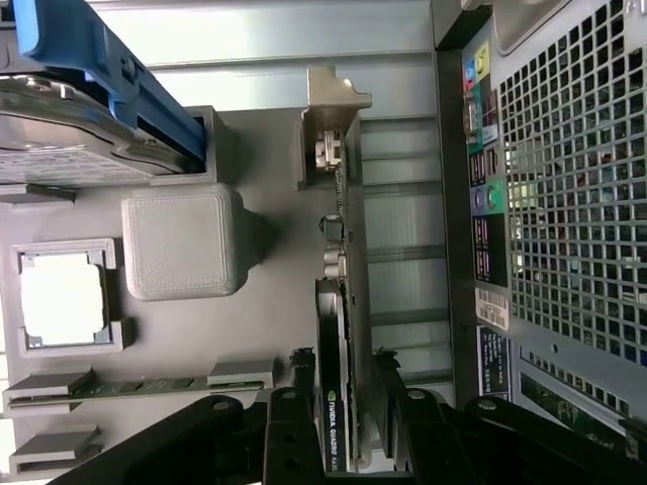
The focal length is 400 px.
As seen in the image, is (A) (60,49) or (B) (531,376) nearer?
(A) (60,49)

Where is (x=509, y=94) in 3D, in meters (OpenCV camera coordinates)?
(0.086, -0.071, 0.182)

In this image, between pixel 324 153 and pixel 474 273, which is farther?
pixel 474 273

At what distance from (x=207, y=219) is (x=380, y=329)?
0.174m

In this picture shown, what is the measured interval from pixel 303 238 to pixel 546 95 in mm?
140

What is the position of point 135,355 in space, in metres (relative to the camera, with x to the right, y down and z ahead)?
(-0.111, 0.064, 0.235)

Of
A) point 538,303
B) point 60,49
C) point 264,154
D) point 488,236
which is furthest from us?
point 264,154

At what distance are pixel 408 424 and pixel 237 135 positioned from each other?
19.3cm

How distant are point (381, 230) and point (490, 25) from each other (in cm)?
12.1

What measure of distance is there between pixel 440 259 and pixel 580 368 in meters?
0.109

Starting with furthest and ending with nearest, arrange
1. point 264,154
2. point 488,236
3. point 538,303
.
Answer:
point 264,154 → point 488,236 → point 538,303

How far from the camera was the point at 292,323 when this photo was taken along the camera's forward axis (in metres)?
0.239

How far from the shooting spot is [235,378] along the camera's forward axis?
21.7 cm

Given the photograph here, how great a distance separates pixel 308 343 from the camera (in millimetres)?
240

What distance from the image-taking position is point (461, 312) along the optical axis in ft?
0.766

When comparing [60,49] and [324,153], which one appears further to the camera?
[324,153]

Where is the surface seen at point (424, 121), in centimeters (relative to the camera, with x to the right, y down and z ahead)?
(6.2, -7.7, 24.2)

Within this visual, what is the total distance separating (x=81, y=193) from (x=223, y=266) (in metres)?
0.181

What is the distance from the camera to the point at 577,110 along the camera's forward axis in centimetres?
14.0

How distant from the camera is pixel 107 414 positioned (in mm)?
236

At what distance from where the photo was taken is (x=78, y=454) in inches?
8.49

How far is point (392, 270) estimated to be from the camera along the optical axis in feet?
0.809

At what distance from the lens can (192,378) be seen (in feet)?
0.767
